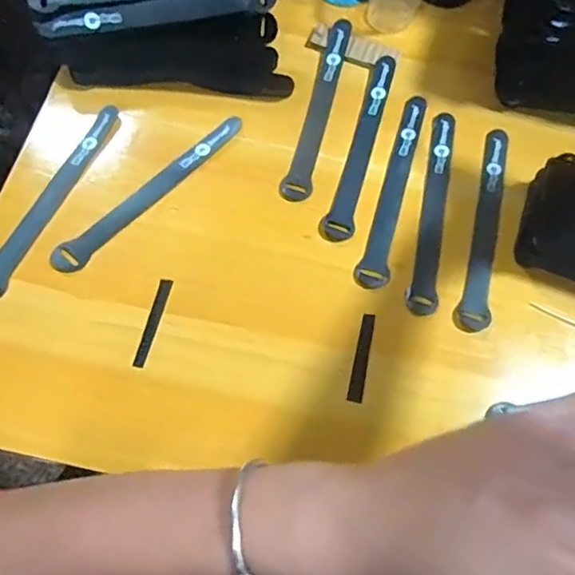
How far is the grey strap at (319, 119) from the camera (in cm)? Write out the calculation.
Opposite edges: (348, 21), (291, 201)
Physical size ≈ 17.0 cm
Size in the image = √((348 − 291)² + (201 − 21)²) = 189 px
Focal length ≈ 570 px
Depth = focal length × physical size / size in the image = 570 × 17.0 / 189 = 51.3 cm
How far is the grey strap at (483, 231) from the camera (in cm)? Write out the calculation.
Opposite edges: (491, 131), (470, 333)
Physical size ≈ 17.2 cm
Size in the image = √((491 − 470)² + (333 − 131)²) = 203 px
Depth = focal length × physical size / size in the image = 570 × 17.2 / 203 = 48.3 cm
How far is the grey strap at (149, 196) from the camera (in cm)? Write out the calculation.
Opposite edges: (54, 269), (240, 129)
Physical size ≈ 19.3 cm
Size in the image = √((240 − 54)² + (269 − 129)²) = 233 px
Depth = focal length × physical size / size in the image = 570 × 19.3 / 233 = 47.2 cm
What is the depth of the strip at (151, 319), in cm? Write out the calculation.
Opposite edges: (167, 279), (138, 368)
Physical size ≈ 7.1 cm
Size in the image = √((167 − 138)² + (368 − 279)²) = 94 px
Depth = focal length × physical size / size in the image = 570 × 7.1 / 94 = 43.1 cm
